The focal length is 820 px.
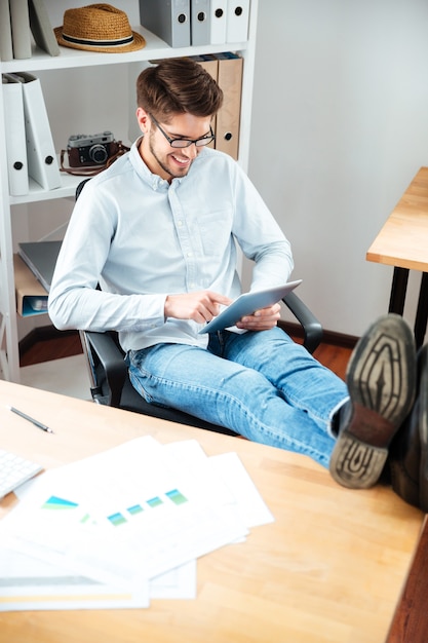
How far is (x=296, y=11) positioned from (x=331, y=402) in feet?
5.59

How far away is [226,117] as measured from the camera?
263cm

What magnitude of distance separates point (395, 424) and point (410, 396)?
6cm

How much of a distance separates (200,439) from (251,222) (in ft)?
2.98

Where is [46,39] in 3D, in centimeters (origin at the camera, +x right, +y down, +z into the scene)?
(-46, -78, 226)

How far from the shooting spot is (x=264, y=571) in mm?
1216

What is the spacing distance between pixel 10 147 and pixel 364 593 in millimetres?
1636

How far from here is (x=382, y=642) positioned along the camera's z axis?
1.12 meters

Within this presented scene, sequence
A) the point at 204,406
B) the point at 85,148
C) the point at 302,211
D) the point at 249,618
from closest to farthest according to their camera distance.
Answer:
the point at 249,618 < the point at 204,406 < the point at 85,148 < the point at 302,211

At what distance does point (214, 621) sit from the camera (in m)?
1.13

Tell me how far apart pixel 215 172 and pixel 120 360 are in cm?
62

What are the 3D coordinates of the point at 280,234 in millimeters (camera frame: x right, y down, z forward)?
(187, -242, 2297)

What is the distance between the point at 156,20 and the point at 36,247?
81 cm

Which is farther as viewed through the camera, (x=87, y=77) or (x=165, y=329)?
(x=87, y=77)

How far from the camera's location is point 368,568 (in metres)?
1.23

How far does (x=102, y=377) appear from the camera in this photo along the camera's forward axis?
2057 mm

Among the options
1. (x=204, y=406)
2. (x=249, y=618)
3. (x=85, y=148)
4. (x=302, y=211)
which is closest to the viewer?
(x=249, y=618)

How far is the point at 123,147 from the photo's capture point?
2.65 m

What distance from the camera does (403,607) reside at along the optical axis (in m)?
2.13

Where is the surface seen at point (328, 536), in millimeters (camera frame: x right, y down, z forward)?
(179, 336, 1282)

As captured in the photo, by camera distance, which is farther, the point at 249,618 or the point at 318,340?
the point at 318,340

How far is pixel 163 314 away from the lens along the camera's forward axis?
195 cm

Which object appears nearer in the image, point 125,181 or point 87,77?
point 125,181
